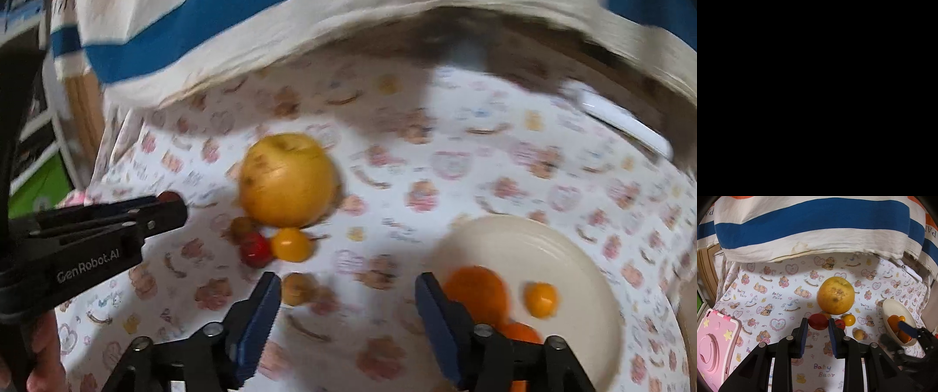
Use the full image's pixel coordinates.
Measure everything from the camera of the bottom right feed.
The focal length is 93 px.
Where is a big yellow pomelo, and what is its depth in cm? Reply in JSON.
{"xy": [835, 295], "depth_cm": 17.6}
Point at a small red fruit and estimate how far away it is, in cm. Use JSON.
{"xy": [818, 321], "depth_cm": 11.8}
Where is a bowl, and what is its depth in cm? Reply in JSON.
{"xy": [893, 307], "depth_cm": 25.3}
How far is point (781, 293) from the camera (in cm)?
24.7
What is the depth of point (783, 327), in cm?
17.4
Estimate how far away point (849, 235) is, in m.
0.12
